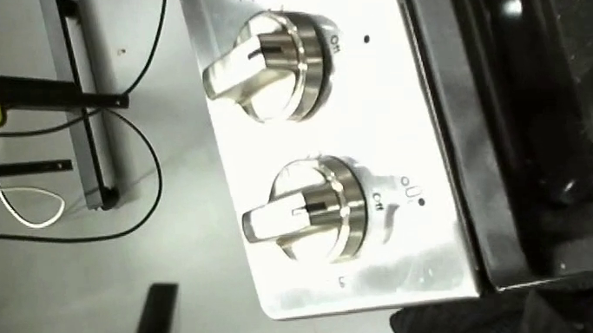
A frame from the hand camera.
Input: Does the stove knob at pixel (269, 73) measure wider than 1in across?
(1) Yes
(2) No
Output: (1) Yes
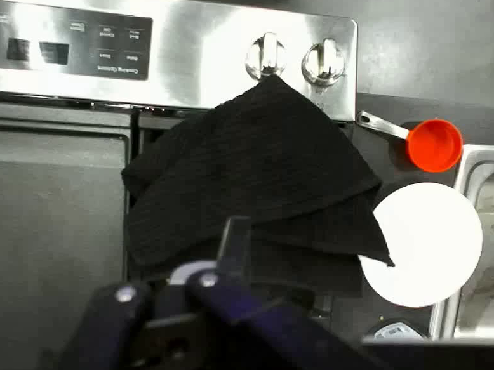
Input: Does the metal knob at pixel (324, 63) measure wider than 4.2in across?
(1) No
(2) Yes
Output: (1) No
